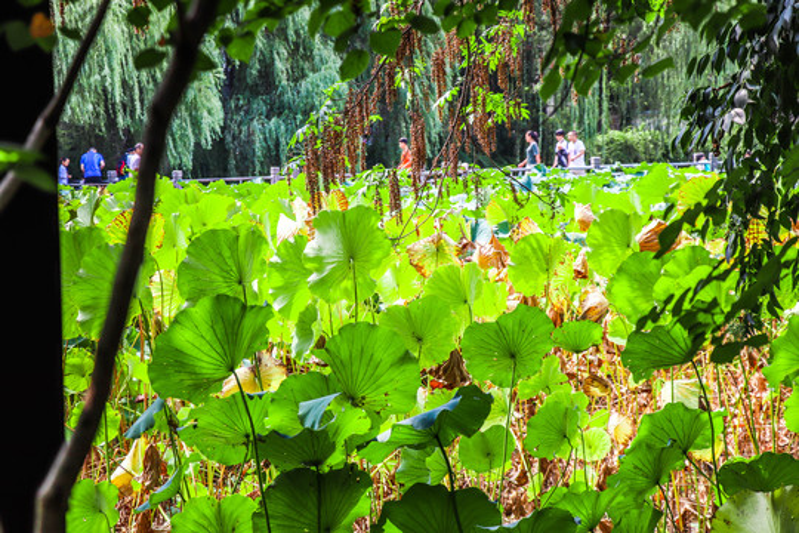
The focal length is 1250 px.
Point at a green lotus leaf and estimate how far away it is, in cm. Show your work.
Pixel: (434, 425)
Edges: (361, 456), (491, 400)
Span in pixels = √((491 - 361)² + (456 - 400)²) = 142 px
Real span ≈ 46.4 cm
Depth = focal length × real span / span in pixels = 1250 × 46.4 / 142 = 408.5 cm
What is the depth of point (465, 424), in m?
4.117
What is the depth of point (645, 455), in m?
4.300
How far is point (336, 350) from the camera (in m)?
4.112
